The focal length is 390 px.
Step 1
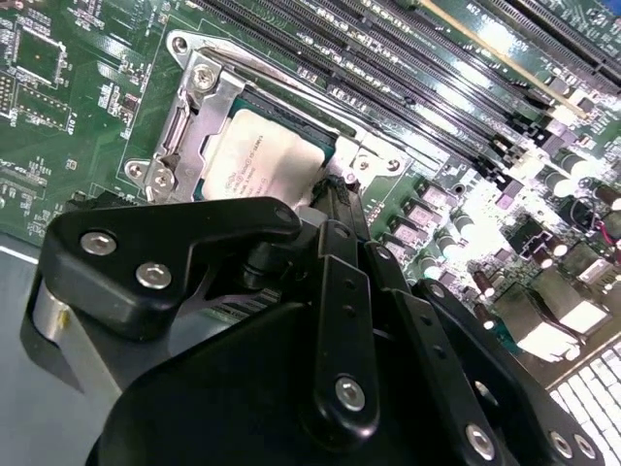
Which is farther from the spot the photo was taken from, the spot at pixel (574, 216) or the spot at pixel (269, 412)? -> the spot at pixel (574, 216)
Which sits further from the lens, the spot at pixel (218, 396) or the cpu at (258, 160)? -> the cpu at (258, 160)
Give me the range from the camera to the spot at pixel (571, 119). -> 0.132 m
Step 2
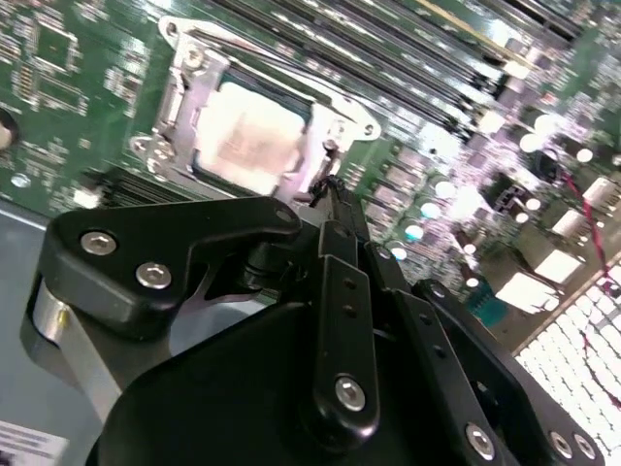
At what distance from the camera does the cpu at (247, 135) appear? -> 0.174 m
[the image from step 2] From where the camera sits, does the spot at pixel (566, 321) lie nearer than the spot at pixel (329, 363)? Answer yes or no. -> no
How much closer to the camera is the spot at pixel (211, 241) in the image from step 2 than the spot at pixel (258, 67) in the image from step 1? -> 0.052 m
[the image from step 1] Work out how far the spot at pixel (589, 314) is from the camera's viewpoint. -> 0.168 m
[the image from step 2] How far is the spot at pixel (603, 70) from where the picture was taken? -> 0.162 m
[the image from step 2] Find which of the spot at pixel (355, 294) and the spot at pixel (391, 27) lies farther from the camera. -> the spot at pixel (391, 27)
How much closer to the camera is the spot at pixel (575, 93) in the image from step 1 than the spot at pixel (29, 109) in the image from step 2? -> 0.035 m
